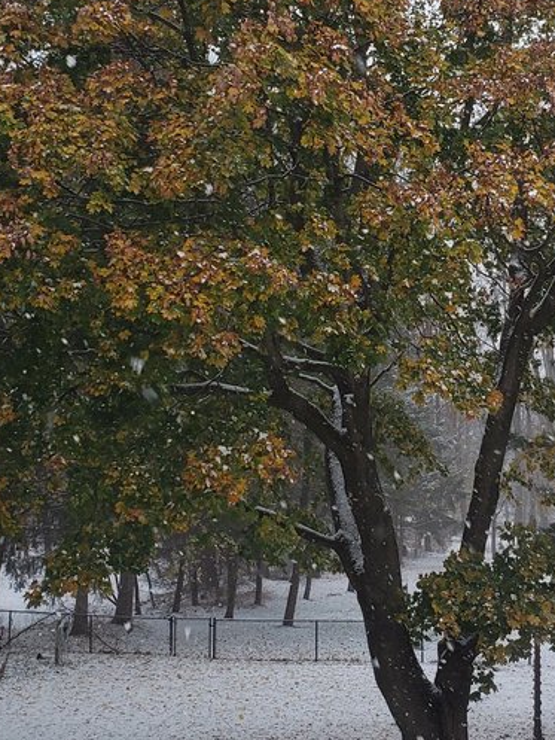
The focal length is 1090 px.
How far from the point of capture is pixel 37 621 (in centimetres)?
3174

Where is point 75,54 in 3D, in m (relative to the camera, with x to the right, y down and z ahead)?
(-2.29, -3.61, 12.47)

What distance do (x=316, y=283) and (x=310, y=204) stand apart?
4.20 ft

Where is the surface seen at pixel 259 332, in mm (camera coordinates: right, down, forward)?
(-167, -405, 11527)

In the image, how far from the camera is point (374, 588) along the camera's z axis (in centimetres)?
1500

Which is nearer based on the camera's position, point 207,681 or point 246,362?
point 246,362

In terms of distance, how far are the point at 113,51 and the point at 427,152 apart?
4.06m

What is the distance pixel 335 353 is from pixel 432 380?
1802 millimetres

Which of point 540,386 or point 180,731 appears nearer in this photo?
point 540,386

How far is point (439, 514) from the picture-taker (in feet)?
154

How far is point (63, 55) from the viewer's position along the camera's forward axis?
40.4 feet

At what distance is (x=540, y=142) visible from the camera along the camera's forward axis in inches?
507

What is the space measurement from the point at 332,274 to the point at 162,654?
2120 centimetres

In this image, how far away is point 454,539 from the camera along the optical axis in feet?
202

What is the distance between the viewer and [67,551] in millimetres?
14131

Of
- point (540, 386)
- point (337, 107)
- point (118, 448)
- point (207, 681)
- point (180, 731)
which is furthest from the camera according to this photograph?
point (207, 681)

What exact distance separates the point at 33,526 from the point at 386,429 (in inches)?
554

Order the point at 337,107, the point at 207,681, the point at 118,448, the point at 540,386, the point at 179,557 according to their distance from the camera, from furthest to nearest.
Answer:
the point at 179,557 > the point at 207,681 > the point at 540,386 > the point at 118,448 > the point at 337,107

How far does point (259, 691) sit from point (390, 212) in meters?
15.9

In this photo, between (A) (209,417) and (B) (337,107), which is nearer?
(B) (337,107)

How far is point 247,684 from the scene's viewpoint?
25.0 metres

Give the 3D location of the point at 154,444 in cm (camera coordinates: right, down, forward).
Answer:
(-143, 85, 1339)

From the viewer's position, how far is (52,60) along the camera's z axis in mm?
12340
